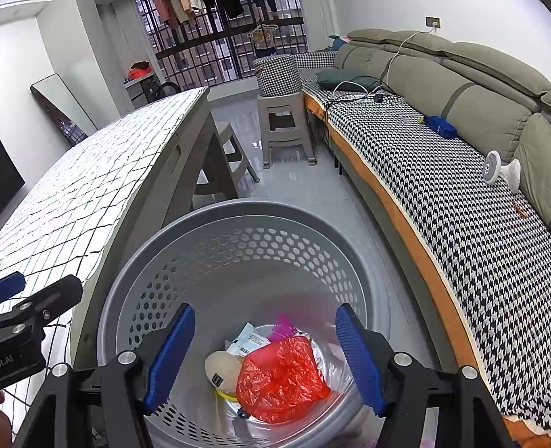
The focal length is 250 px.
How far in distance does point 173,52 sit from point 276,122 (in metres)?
2.88

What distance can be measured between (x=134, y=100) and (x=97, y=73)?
76.5cm

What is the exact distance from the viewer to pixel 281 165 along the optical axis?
173.0cm

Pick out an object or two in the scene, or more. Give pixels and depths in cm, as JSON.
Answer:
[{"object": "grey perforated basket", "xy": [248, 210], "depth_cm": 27.9}, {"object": "crumpled red plastic bag", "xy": [280, 375], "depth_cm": 27.2}, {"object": "black label", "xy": [217, 380], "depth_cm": 31.4}, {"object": "pink wrapper", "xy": [284, 327], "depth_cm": 40.3}]

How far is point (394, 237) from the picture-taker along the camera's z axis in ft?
2.73

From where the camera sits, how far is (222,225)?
29.2 centimetres

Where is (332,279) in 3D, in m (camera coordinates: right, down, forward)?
(0.063, 0.059, 0.259)

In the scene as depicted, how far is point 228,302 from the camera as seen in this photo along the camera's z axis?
1.194 ft

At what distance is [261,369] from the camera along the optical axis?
0.932 feet

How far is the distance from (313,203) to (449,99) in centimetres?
97.6

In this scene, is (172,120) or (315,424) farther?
(172,120)

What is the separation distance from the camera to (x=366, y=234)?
1.14m

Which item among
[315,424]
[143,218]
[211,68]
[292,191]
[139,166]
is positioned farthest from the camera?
[211,68]

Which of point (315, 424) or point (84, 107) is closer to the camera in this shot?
point (315, 424)

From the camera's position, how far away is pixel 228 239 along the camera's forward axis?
0.30 m

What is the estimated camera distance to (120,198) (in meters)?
0.31

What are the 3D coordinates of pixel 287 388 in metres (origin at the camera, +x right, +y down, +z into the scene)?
(0.018, 0.203, 0.260)

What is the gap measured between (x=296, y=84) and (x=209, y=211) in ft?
4.73
